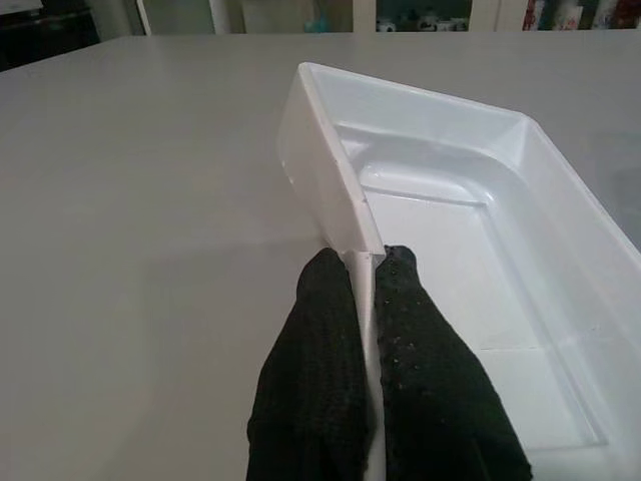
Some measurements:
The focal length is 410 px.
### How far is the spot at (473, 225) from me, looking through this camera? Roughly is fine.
7 in

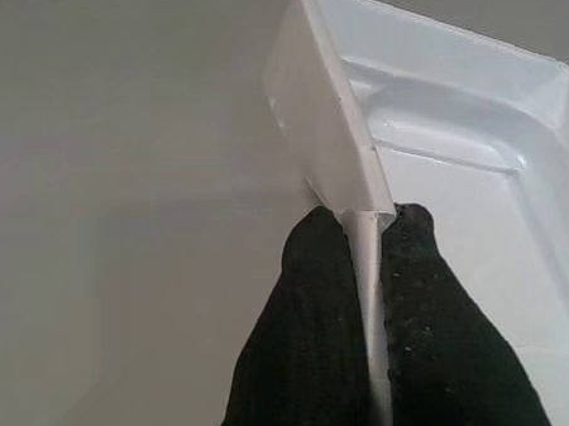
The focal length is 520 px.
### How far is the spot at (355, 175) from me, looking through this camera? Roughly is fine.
4 in

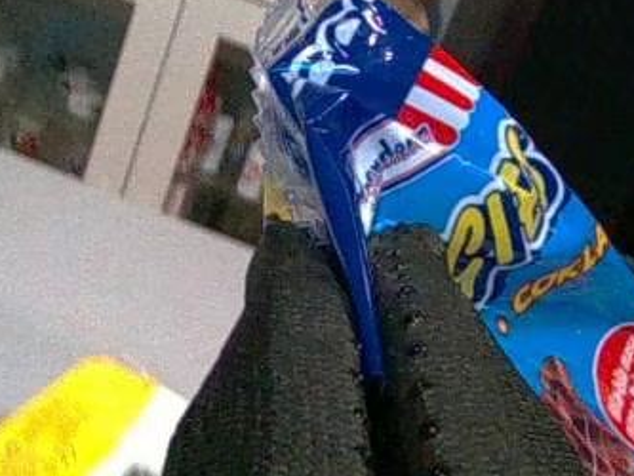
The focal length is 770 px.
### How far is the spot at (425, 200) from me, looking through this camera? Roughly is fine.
4 in

